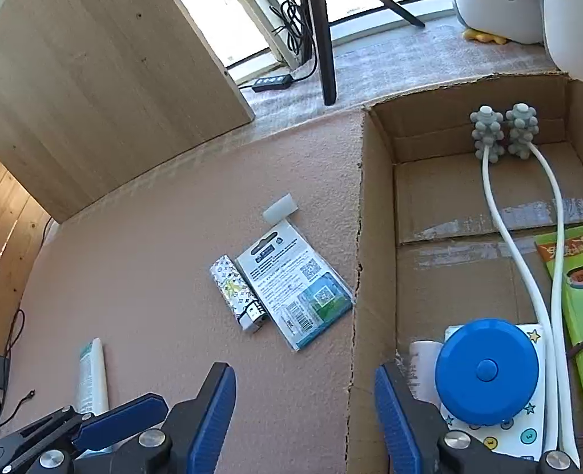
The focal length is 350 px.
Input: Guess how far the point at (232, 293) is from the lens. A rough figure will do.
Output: About 28cm from the camera.
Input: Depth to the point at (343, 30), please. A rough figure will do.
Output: About 45cm.
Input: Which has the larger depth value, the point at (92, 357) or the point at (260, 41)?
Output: The point at (260, 41) is the farther one.
